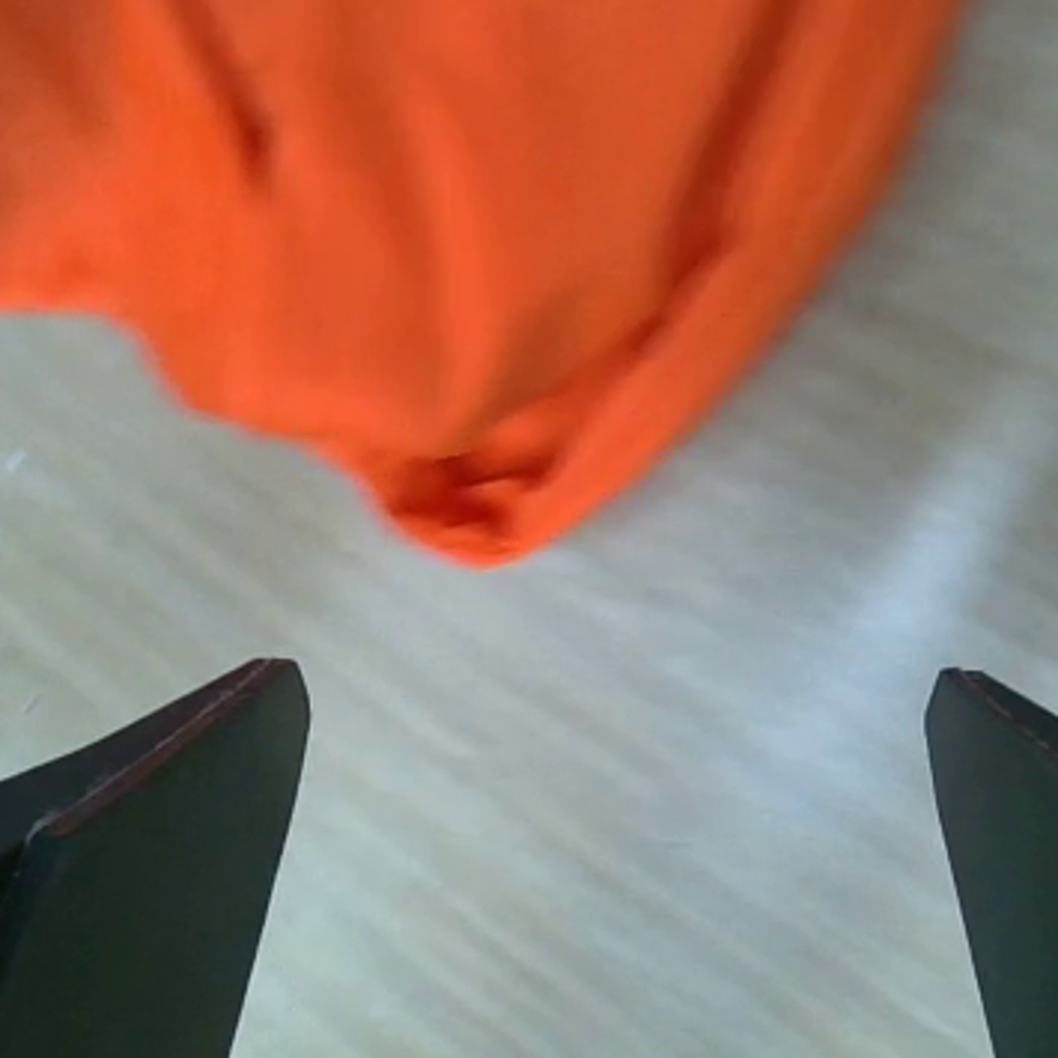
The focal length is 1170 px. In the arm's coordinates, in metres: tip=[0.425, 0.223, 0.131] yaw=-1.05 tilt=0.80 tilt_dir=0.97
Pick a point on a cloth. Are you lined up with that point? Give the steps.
Cloth: at (457, 150)
Where the gripper would land, going straight down: (830, 555)
Gap right in the picture: about -0.060 m
Gap up in the picture: about 0.079 m
Picture right, in the arm's axes = (cos(yaw), sin(yaw)) = (cos(-1.05), sin(-1.05)) = (0.498, -0.867)
Picture up, in the arm's axes = (-sin(yaw), cos(yaw)) = (0.867, 0.498)
Move = gap right * picture right + gap up * picture up = -0.060 * (0.498, -0.867) + 0.079 * (0.867, 0.498) = (0.039, 0.091) m
New position = tip + move = (0.425, 0.223) + (0.039, 0.091) = (0.464, 0.314) m
Distance to move = sqrt(0.039^2 + 0.091^2) = 0.099 m
Lined up (within 0.02 m)? 0.099 >= 0.02, so no
